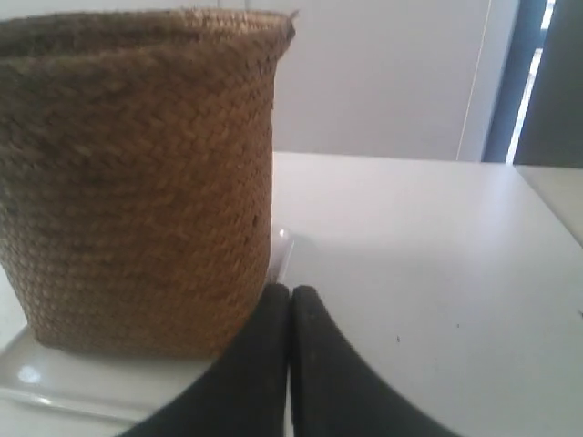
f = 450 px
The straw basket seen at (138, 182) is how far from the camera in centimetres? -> Around 25.3 centimeters
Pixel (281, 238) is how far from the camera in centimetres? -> Around 49.9 centimeters
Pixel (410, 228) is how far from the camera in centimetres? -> Around 51.5 centimeters
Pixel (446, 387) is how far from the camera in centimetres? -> Around 31.8 centimeters
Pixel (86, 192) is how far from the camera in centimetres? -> Around 25.1 centimeters
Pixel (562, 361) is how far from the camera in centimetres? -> Around 33.6 centimeters
